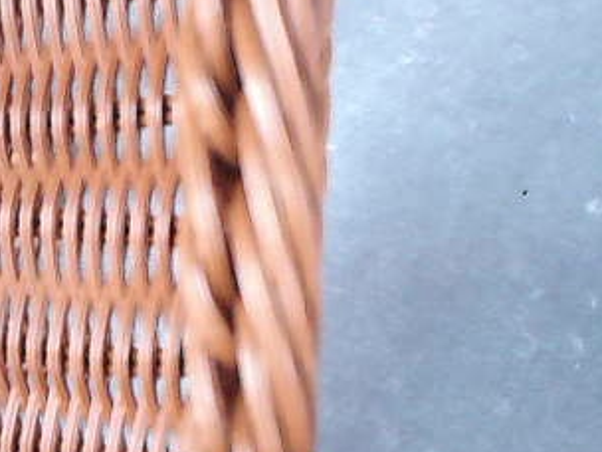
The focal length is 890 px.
[request] What depth would a depth sensor at the camera report for the spot at pixel <193, 137>? (in m) Answer in JSON.
[reply] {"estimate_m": 0.094}
[request] the camera and the spot at pixel <357, 123> less than 1 m apart? Answer in JSON.
[reply] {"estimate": true}
[request] Nearer to camera: the spot at pixel <274, 413>, or the spot at pixel <149, 268>? Answer in JSON.
[reply] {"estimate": "spot at pixel <274, 413>"}
[request] The spot at pixel <193, 137> and the spot at pixel <351, 226>: distance? (in m) Answer in JSON.
[reply] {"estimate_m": 0.430}
[request] Can you tell how far the spot at pixel <351, 226> is from the camera? (in m) Answer in JSON.
[reply] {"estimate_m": 0.522}
[request] Measured from the camera, is the spot at pixel <450, 244> farther than the spot at pixel <282, 80>? Answer in JSON.
[reply] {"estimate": true}
[request] Measure the straight-line distance from the spot at pixel <274, 413> to the spot at pixel <282, 80>. (in m) Answer in JSON.
[reply] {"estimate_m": 0.033}
[request] Using depth, how far is the spot at pixel <450, 244> from the spot at pixel <357, 123>? (in m) Answer in JSON.
[reply] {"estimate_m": 0.101}
